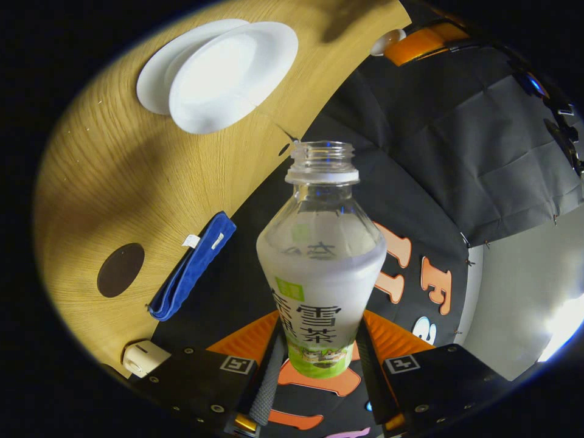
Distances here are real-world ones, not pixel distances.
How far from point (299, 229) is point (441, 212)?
3.597 feet

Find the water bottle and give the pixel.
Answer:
(322, 267)

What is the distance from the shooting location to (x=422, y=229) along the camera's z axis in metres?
0.79

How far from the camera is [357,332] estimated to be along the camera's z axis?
100mm

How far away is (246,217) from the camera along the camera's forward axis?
0.61 metres

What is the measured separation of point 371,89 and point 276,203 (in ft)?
2.18

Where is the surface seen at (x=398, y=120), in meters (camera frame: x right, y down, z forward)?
(0.403, -0.455, 0.593)

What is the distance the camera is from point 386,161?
2.443ft

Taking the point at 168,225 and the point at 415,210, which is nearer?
the point at 168,225

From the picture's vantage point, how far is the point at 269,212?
0.62 meters

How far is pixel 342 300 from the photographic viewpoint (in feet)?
0.23

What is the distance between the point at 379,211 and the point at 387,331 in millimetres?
737

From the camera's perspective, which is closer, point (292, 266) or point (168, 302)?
point (292, 266)

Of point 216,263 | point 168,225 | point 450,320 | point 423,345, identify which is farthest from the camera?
point 450,320

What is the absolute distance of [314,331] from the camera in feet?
0.27

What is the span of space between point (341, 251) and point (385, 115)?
79.3cm

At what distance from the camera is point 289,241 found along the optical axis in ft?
0.24

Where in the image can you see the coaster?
[121, 269]

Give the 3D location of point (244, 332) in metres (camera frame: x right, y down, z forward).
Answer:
(-0.032, 0.078, 0.099)

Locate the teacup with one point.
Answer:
(232, 76)
